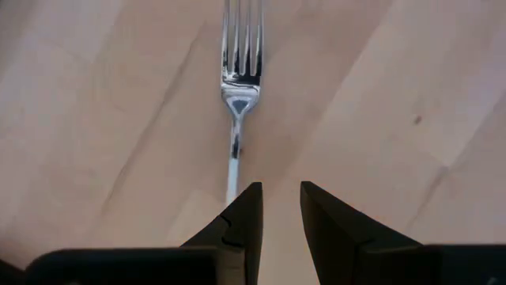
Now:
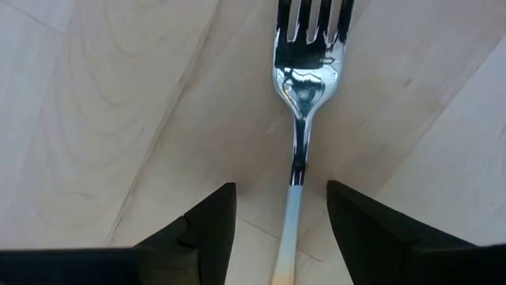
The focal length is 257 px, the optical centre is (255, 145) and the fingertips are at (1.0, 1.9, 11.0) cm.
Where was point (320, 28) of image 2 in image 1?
[246, 67]
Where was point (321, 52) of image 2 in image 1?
[247, 80]
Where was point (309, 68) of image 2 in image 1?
[241, 87]
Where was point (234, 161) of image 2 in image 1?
[195, 146]
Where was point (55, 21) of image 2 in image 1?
[88, 57]
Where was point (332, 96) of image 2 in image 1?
[256, 105]
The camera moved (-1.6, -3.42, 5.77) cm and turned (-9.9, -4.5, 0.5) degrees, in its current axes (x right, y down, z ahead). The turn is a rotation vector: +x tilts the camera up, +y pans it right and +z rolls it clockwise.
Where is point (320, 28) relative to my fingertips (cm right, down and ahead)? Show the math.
Match in image 1: (246, 67)
Lens distortion: small
Without the rotation = (246, 67) rotated by (9.9, 4.5, -0.5) degrees = (265, 15)
Shift in x = 265 - 320 = -55 px
Pixels from centre = 265 - 255 = 10 px
Depth = (focal length * move right - pixels from centre * move ahead) / shift = (257 * (-1.6) - 10 * 5.77) / (-55) = (-411.2 - 57.7) / (-55) = -468.9 / (-55) = 8.5 cm
Right of the camera = (x - centre x) * depth / focal length = (320 - 255) * 8.5 / 257 = 2.1 cm
Down from the camera = (y - centre y) * depth / focal length = (28 - 145) * 8.5 / 257 = -3.9 cm
Offset = (right, down, depth) - fingertips = (2.1, -3.9, 8.5) - (1.0, 1.9, 11.0) = (1.1, -5.8, -2.5) cm
Between the fingers? no
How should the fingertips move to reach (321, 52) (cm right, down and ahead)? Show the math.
Match in image 1: (247, 80)
Lens distortion: small
Without the rotation = (247, 80) rotated by (9.9, 4.5, -0.5) degrees = (267, 30)
Shift in x = 267 - 321 = -54 px
Pixels from centre = 267 - 255 = 12 px
Depth = (focal length * move right - pixels from centre * move ahead) / shift = (257 * (-1.6) - 12 * 5.77) / (-54) = (-411.2 - 69.24) / (-54) = -480.44 / (-54) = 8.9 cm
Right of the camera = (x - centre x) * depth / focal length = (321 - 255) * 8.9 / 257 = 2.3 cm
Down from the camera = (y - centre y) * depth / focal length = (52 - 145) * 8.9 / 257 = -3.2 cm
Offset = (right, down, depth) - fingertips = (2.3, -3.2, 8.9) - (1.0, 1.9, 11.0) = (1.3, -5.1, -2.1) cm
Between the fingers? no
